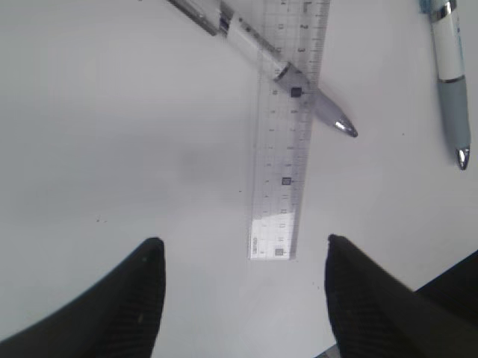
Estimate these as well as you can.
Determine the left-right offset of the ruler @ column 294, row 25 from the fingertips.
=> 24 mm to the right
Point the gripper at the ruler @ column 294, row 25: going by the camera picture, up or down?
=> up
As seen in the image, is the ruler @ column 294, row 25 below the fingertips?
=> no
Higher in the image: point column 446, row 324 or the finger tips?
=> the finger tips
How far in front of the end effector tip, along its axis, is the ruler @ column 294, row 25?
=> around 89 mm
